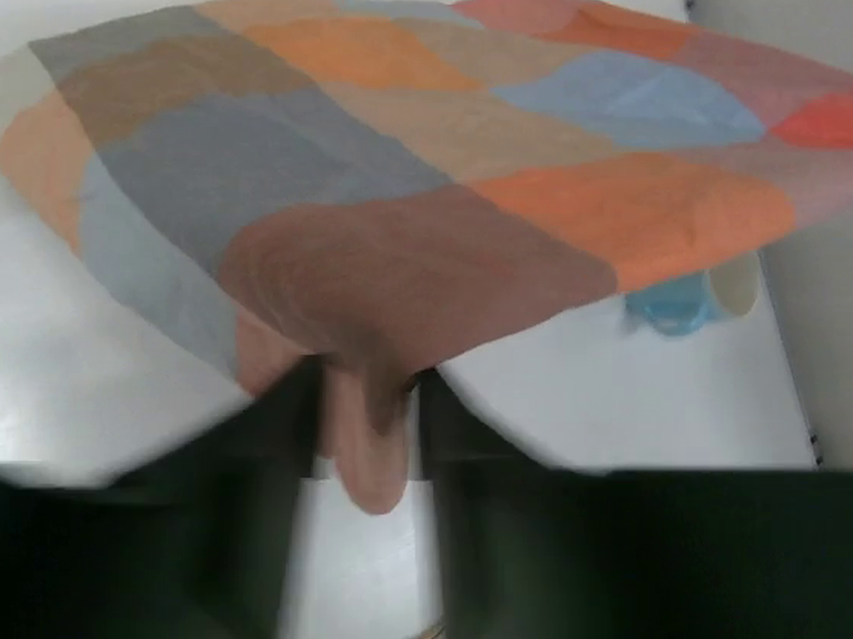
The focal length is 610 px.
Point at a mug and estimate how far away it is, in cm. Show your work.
Position in the image: (678, 306)
Edge pixels: (644, 319), (760, 280)
Size in pixels = sqrt((760 - 644)^2 + (319 - 280)^2) = 122 px
True size: about 11.1 cm
Depth = focal length * true size / size in pixels = 610 * 11.1 / 122 = 55.5 cm
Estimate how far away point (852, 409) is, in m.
0.773
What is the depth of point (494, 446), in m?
0.091
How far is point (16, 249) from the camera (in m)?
0.367
